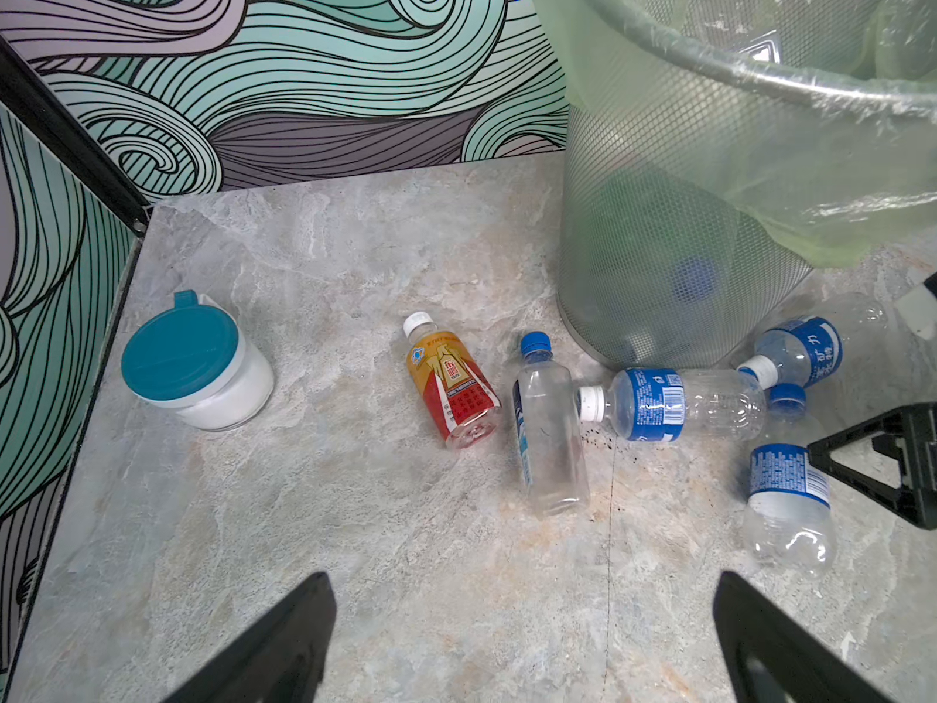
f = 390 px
### How far forward along the gripper's pointing direction does the orange-red bottle sit relative to the gripper's fingertips?
About 23.9 cm

### Determine if the orange-red bottle is positioned left of the end effector.
Yes

